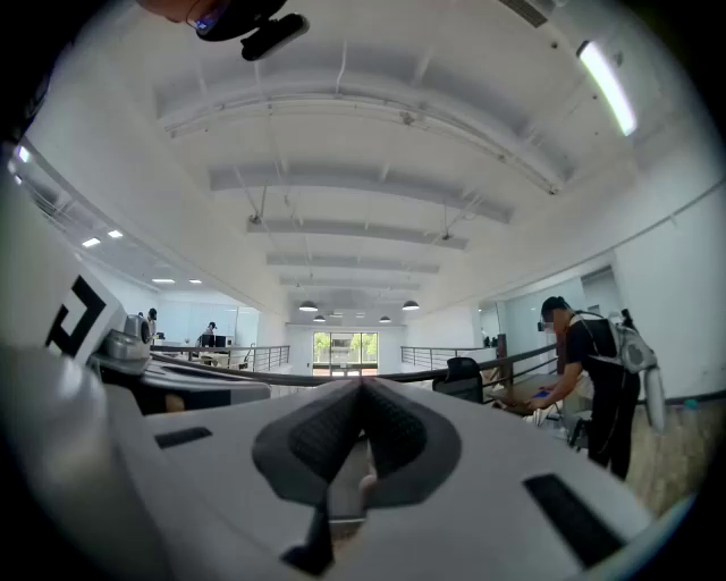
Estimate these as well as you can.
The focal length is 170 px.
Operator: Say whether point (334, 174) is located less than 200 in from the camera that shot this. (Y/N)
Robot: Y
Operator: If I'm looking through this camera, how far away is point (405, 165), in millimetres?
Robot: 2167 mm or so.
